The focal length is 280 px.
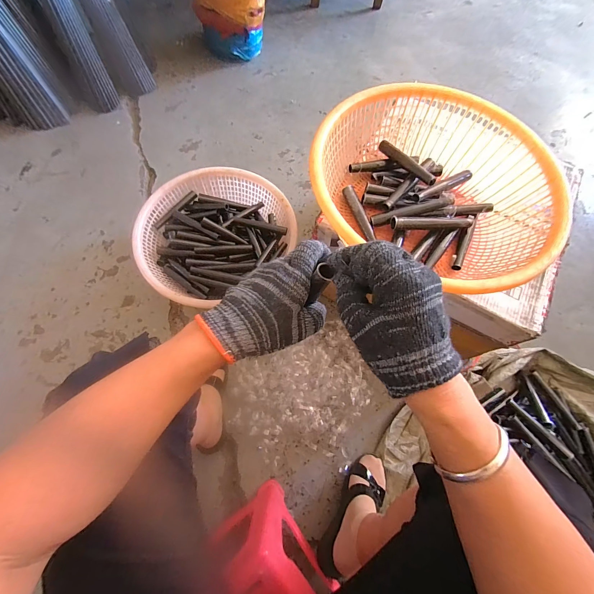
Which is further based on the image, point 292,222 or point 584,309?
point 584,309

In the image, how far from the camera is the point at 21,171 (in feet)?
2.976

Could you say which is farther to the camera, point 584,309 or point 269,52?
point 269,52

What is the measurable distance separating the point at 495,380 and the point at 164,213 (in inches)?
37.58

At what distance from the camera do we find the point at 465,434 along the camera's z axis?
195 millimetres

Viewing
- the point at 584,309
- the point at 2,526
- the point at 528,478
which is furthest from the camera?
the point at 584,309

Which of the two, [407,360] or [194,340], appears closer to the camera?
[407,360]

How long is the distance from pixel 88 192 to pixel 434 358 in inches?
40.86

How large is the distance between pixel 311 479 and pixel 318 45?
1550 mm

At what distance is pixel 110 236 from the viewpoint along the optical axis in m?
0.848

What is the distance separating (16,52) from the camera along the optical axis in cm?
87.2

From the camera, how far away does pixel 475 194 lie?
58.0 cm

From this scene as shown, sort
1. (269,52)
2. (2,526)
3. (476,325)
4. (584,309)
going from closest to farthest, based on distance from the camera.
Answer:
(2,526) → (476,325) → (584,309) → (269,52)

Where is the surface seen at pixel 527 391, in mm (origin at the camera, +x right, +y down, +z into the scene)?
(580, 238, 715)

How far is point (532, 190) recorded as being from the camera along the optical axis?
0.493 metres

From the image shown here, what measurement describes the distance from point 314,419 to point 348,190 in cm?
50.7

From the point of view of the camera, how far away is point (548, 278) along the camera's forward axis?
53.1cm

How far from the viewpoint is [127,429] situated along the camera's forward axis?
8.26 inches

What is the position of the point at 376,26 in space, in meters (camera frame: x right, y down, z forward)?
(0.339, -1.156, 1.214)

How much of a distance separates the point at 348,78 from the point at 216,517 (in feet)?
4.979

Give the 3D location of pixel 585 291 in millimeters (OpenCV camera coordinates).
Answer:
(858, -18, 845)

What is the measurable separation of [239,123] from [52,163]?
634mm

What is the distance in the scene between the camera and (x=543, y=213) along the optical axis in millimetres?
475
